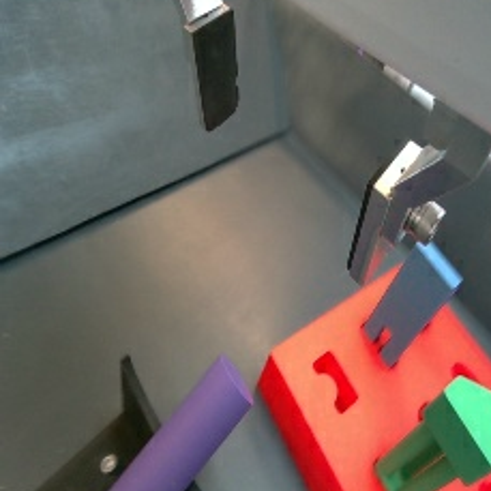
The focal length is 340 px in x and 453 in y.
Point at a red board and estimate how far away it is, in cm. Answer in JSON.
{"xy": [329, 391], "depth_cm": 29.9}
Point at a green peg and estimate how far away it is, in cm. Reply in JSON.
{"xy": [464, 434], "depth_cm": 19.7}
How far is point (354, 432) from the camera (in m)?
0.285
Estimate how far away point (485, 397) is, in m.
0.212
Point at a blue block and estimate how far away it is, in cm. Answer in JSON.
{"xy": [425, 281], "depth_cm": 28.0}
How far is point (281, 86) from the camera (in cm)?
59.3
